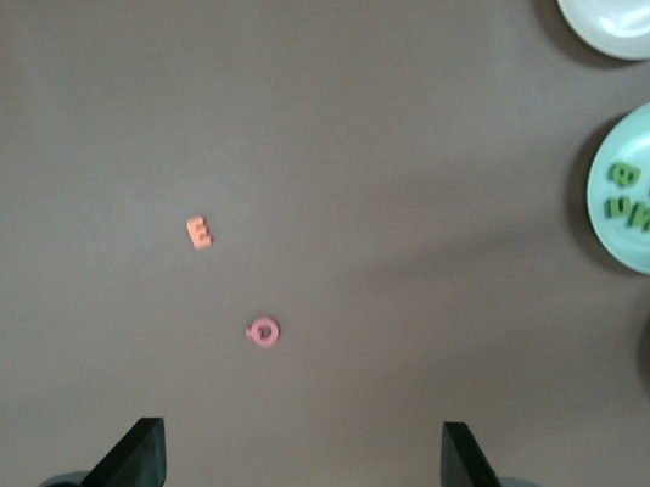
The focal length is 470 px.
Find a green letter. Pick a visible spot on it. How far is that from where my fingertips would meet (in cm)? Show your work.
Where the fingertips would meet: pixel (304, 445), depth ≈ 16.4 cm
Green letter: pixel (623, 173), depth ≈ 54.5 cm
Forward = object depth - fingertip depth = 54.5 - 16.4 = 38.1 cm
Right of the fingertips ≈ 34.8 cm
Down from the fingertips ≈ -17.1 cm
Total distance = √(forward² + right² + down²) = √(38.1² + 34.8² + (-17.1)²) = 54.4 cm
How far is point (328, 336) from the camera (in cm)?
57.3
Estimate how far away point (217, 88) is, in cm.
52.6
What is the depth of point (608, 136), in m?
0.524
